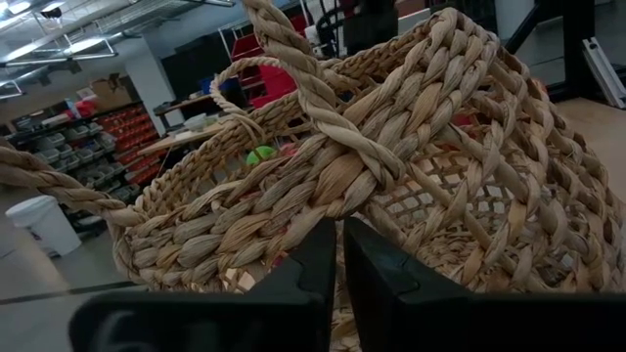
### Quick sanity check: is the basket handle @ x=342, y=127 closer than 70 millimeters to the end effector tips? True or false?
true

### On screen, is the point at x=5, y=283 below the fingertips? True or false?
true

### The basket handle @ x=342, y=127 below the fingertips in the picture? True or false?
false

